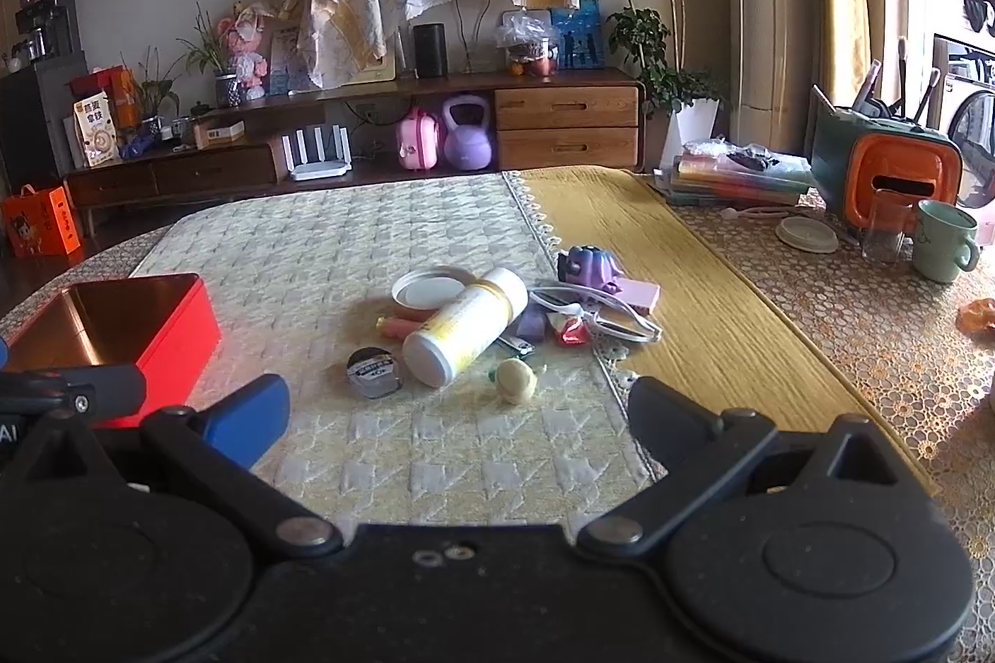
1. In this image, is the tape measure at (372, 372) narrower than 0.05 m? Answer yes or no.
yes
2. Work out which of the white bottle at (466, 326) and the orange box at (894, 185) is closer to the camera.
white bottle
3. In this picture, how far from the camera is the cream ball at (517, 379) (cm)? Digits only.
34
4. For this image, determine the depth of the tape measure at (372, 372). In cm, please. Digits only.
37
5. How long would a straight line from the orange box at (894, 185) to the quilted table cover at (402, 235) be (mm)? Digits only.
607
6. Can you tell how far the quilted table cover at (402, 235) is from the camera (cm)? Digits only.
62
